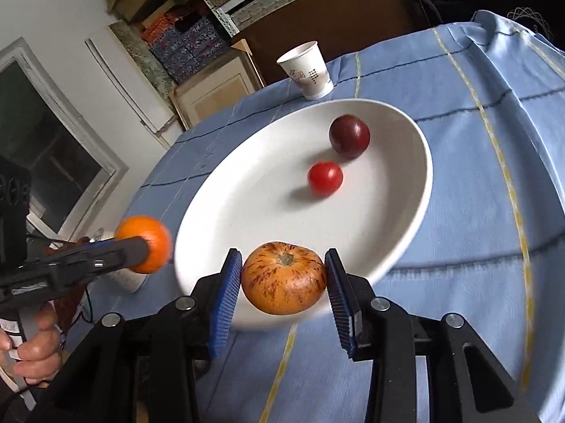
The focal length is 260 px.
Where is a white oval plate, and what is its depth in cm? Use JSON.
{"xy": [257, 199], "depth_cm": 28.5}
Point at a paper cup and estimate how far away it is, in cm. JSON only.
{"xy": [304, 63], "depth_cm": 35.9}
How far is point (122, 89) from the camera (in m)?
1.253
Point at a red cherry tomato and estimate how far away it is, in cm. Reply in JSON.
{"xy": [324, 176], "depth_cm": 21.3}
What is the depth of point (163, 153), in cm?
149.9
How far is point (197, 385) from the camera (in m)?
0.161
